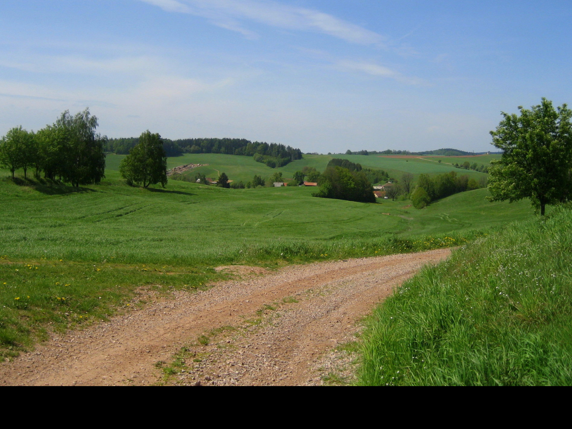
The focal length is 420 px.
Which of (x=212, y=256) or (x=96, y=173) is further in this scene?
(x=96, y=173)

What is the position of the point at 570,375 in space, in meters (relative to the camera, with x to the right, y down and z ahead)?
(2.69, 1.53, 4.02)

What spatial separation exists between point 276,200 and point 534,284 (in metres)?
68.0

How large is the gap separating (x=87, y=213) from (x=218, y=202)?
25.9 metres

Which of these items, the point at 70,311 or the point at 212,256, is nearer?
the point at 70,311

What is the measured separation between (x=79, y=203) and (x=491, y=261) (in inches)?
1940

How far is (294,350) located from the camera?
745 cm

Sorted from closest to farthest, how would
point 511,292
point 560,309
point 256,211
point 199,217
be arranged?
point 560,309 < point 511,292 < point 199,217 < point 256,211

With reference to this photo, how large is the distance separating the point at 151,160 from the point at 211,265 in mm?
66530

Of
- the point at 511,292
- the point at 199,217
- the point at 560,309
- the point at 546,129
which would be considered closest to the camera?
the point at 560,309

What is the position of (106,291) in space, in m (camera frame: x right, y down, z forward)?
(-4.31, 1.86, 10.15)

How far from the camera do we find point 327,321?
913 centimetres

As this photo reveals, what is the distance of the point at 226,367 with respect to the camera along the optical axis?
6.63 metres

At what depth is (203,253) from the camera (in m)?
18.0

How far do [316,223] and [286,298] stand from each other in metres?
38.1

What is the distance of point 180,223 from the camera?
140 ft

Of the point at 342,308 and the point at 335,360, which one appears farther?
the point at 342,308

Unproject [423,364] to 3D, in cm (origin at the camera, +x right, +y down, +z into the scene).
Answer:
(179, 196, 556)

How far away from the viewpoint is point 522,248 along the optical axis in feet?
30.7

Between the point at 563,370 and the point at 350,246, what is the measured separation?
55.8ft

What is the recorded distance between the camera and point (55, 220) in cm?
3682

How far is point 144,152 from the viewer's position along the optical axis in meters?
77.3

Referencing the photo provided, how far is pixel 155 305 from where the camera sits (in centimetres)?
1007
